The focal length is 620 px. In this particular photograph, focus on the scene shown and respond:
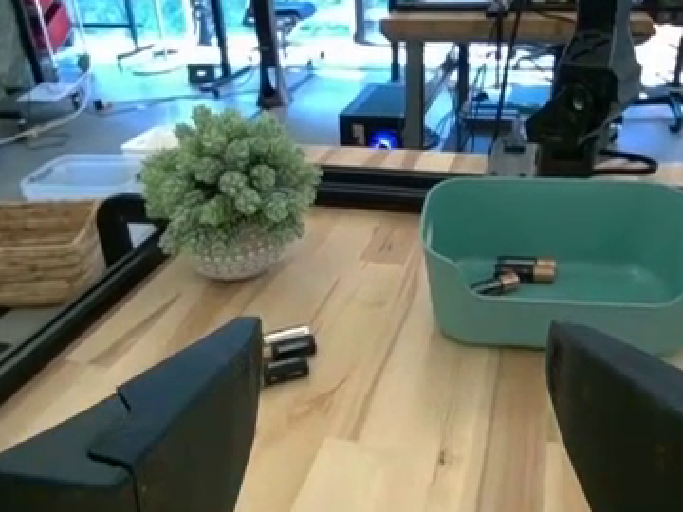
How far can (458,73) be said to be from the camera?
2916 millimetres

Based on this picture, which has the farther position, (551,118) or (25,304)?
(25,304)

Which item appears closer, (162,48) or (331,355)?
(331,355)

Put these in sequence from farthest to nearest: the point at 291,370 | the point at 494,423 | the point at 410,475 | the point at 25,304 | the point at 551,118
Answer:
the point at 25,304 → the point at 551,118 → the point at 291,370 → the point at 494,423 → the point at 410,475

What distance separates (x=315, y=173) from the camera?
0.525 m

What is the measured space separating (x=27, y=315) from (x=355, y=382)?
6.293 ft

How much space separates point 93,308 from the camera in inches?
20.27

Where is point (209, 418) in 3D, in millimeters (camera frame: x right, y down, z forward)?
(-17, 20, 78)

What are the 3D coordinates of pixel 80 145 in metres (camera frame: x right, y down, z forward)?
(-1.492, -0.636, 3.527)

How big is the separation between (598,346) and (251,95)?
162.01 inches

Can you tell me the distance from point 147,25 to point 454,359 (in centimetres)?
476.7

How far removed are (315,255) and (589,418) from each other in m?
0.501

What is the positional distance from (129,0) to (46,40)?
2.256ft

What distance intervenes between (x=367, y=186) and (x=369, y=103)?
69.87 inches

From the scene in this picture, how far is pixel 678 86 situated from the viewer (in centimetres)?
318.3

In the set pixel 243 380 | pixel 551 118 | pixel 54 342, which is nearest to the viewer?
pixel 243 380

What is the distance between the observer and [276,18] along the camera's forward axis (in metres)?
3.863

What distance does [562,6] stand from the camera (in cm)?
173.8

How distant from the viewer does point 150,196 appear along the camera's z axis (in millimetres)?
508

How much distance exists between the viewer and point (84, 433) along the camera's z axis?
0.217ft

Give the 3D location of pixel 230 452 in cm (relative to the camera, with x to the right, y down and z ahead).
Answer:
(-1.6, 2.8, 8.8)

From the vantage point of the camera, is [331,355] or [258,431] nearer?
[258,431]

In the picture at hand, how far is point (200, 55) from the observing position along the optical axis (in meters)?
4.583
